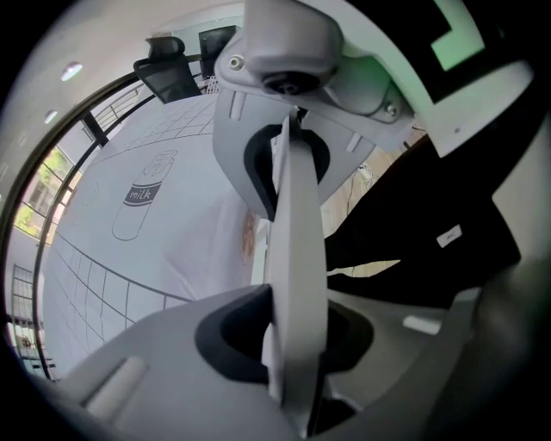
> Is the gap between the camera and the point at <349, 273> smaller than 79 inches?
yes
> Are the camera and the point at <348, 147> more than 1.2 inches apart?
yes
> Along the viewing direction, how far away is the point at <355, 164>? Use a full sentence.
The estimated depth of the point at <355, 164> from the camera is 3.1 inches.
> Camera-to-point at <356, 162> range? Use a full sentence.
The distance from the camera to the point at <356, 162> is 3.1 inches.
> Which is closer to the camera if you compare the point at <295, 130> and the point at <218, 201>? Use a full sentence.
When the point at <295, 130> and the point at <218, 201> are compared by distance to the camera, the closer is the point at <295, 130>.
